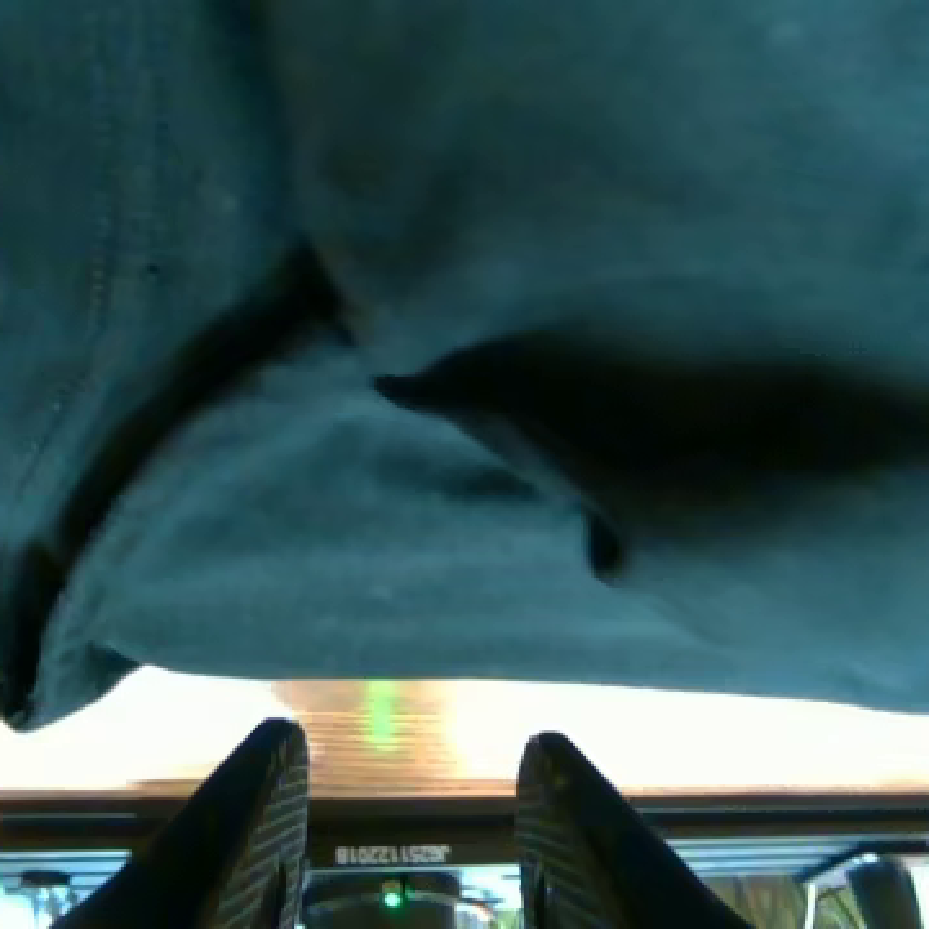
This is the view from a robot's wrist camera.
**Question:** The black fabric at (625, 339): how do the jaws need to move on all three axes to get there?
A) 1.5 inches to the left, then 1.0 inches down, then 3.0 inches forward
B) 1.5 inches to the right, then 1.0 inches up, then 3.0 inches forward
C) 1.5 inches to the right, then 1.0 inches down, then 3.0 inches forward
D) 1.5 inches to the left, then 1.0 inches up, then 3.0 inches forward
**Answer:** B)

